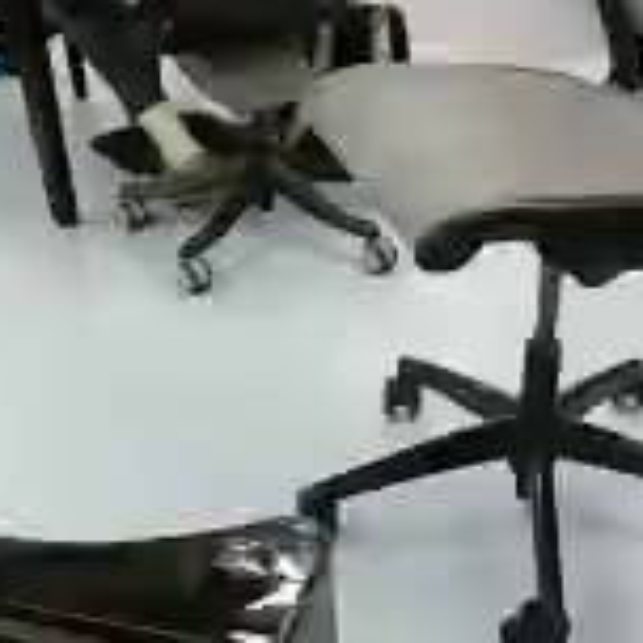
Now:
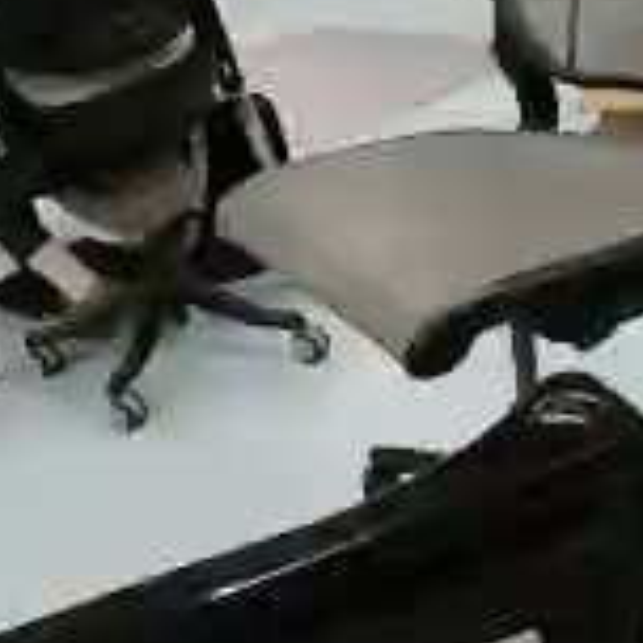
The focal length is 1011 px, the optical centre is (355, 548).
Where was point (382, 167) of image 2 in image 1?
[463, 83]
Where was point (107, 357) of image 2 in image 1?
[189, 224]
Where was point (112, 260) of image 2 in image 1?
[217, 135]
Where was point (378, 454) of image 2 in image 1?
[405, 364]
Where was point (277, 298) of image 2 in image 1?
[358, 206]
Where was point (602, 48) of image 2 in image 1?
out of view
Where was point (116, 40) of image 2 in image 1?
out of view
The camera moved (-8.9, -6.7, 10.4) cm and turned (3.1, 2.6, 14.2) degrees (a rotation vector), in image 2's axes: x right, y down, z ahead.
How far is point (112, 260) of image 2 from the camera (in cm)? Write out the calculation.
In image 1: (217, 135)
Lens distortion: small
With the camera's turn undone = (217, 135) rotated by (-3.1, -2.6, -14.2) degrees = (84, 245)
Disparity in x = 84 - 112 = -28 px
Pixels from centre = 84 - 355 = -271 px
Depth = (focal length * move right - pixels from centre * move ahead) / disparity = (1011 * (-8.9) - (-271) * 10.4) / (-28) = (-8997.9 - (-2818.4)) / (-28) = -6179.5 / (-28) = 220.7 cm
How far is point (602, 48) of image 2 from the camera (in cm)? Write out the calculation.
In image 1: out of view, so can't triangulate
Depth ~ 108.8 cm
